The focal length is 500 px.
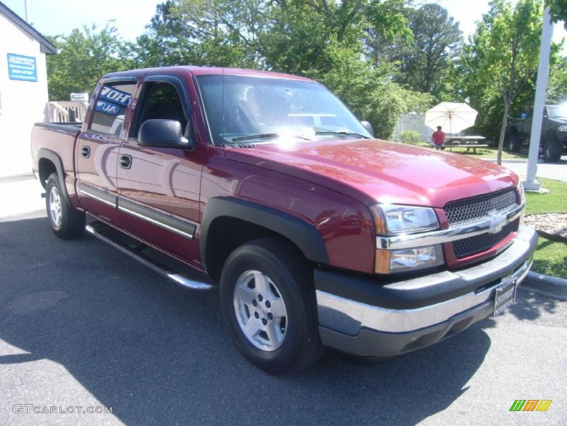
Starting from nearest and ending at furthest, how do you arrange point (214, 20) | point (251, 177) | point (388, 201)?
point (388, 201) → point (251, 177) → point (214, 20)

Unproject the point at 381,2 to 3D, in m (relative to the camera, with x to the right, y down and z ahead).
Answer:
(4.07, -8.76, 20.89)

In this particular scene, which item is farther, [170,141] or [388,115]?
[388,115]

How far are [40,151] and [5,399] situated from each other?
406 centimetres

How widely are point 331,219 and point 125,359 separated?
1.78m

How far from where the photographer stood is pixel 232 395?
9.87 feet

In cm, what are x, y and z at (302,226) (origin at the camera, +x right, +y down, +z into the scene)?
(11, 7, 279)

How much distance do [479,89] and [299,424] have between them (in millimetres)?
20585

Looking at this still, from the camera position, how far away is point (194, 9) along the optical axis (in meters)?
21.8

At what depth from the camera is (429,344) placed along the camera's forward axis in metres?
2.76

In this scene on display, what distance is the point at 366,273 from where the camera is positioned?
103 inches

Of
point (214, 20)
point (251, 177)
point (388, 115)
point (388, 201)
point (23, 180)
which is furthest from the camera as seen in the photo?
point (214, 20)

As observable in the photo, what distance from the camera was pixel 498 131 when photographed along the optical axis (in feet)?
80.9

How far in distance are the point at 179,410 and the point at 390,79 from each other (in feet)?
58.1

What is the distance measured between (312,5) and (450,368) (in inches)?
778

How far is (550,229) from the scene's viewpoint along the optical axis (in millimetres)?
6281

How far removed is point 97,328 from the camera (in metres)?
3.85

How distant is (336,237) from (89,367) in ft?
6.22

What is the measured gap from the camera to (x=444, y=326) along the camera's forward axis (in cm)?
270

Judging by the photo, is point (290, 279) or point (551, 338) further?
point (551, 338)

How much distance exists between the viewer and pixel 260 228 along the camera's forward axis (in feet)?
10.8

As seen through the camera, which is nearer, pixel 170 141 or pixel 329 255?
pixel 329 255

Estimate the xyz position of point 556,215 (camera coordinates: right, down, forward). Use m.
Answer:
(3.80, 0.03, 6.96)
